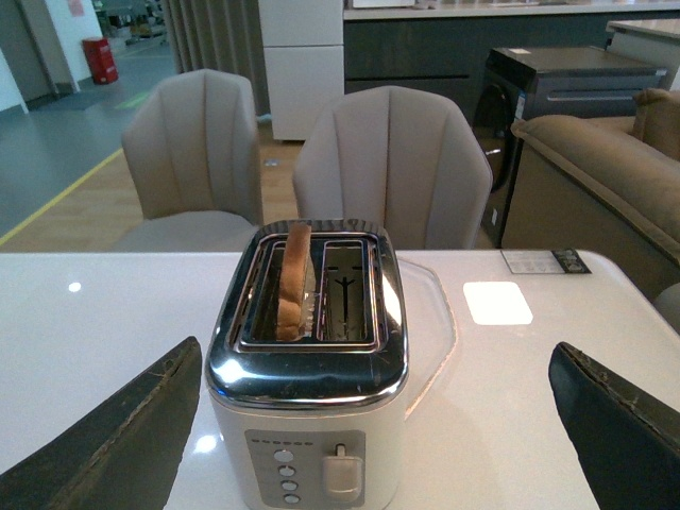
Q: What's the depth of the spot at column 587, row 307 in this frame? Use mm. A rough figure will do. Say it as you would aloud.
A: Six hundred forty-four millimetres
Q: What's the depth of the spot at column 278, row 456 in this frame? Use mm. A rough figure will do. Say it as you would aloud.
A: Three hundred four millimetres
Q: What's the depth of the spot at column 288, row 393 in this frame? Use mm. A rough figure will do. Say it as you would aloud.
A: Two hundred eighty-one millimetres
Q: What's the depth of the spot at column 15, row 321 in this frame? Use mm. A rough figure will do. Say it as you would aloud.
A: Six hundred thirty-five millimetres
Q: What's the depth of the spot at column 507, row 368 in this frame? Use mm. A rough figure will do. Say it as you would aloud.
A: Five hundred forty-three millimetres
Q: What's the depth of the spot at column 351, row 188 in this frame? Use mm. A rough figure will do. Say it as you would aloud.
A: One thousand one hundred forty-five millimetres
Q: I want to know how far the spot at column 618, row 153 is from the camera. Use mm. A rough figure will do. Say it as you would aloud.
A: One thousand two hundred fifty-eight millimetres
Q: Can you measure the spot at column 618, row 153 to the spot at column 351, row 188? Use mm. A rough figure will do. Say it as you would aloud.
A: Eight hundred twenty-six millimetres
